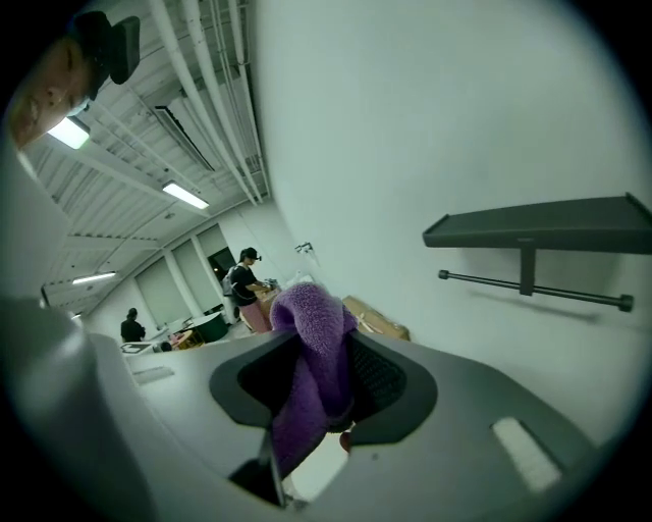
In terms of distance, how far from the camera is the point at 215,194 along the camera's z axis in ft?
8.69

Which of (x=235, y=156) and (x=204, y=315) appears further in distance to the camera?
(x=204, y=315)

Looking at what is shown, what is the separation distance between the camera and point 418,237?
0.34 m

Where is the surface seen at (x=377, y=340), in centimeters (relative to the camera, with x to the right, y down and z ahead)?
(3.1, 5.2, 8.6)

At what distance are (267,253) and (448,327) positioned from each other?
369.7cm

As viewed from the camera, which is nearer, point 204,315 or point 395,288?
point 395,288

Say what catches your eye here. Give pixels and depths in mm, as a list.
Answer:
- purple cloth (306, 336): 91 mm

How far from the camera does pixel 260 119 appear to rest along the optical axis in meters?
1.15

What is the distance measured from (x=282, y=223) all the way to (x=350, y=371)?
12.268 feet

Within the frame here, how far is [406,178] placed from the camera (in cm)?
29.0

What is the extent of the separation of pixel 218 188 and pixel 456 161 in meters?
3.50

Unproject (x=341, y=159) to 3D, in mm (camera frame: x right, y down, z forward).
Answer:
(51, -318, 460)

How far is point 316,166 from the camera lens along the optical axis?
65.1 centimetres

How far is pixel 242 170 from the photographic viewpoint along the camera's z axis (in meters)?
1.96

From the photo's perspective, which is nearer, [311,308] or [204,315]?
[311,308]

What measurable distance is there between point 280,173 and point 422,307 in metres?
1.59

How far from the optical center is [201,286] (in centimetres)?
340.0

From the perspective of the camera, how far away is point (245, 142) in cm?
149.3
